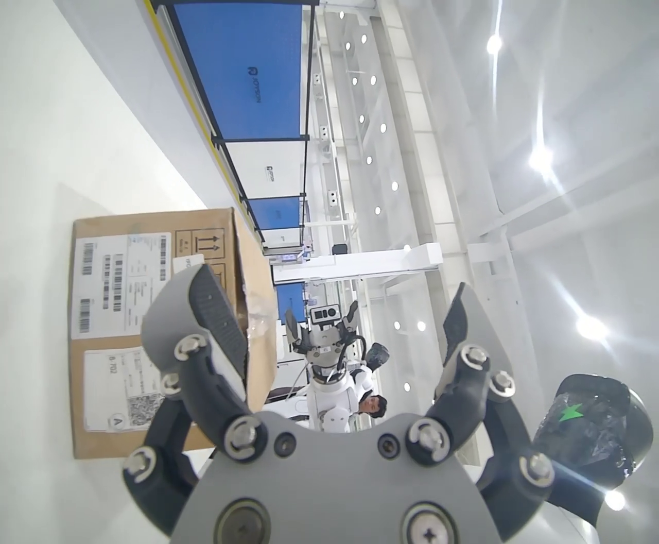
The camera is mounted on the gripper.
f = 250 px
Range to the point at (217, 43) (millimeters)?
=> I'd say 1856mm.
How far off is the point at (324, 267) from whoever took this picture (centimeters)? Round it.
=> Roughly 676cm.
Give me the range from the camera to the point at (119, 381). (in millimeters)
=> The point at (119, 381) sits about 215mm away.
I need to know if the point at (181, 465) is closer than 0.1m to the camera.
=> Yes.
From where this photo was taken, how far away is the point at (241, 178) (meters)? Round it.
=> Looks like 3.63m.
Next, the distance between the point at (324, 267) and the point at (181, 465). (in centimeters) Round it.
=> Roughly 670cm.
